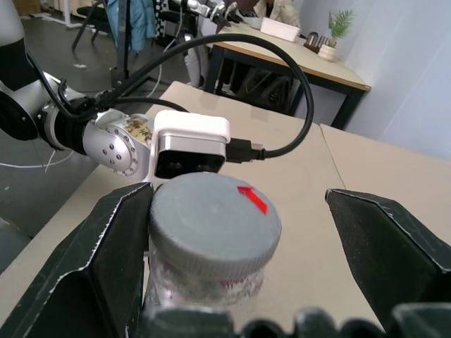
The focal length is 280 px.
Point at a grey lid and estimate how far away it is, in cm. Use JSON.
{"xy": [210, 232], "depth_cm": 8.5}
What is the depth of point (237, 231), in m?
0.087
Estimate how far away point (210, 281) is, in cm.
8.1
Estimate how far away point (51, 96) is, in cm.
27.4
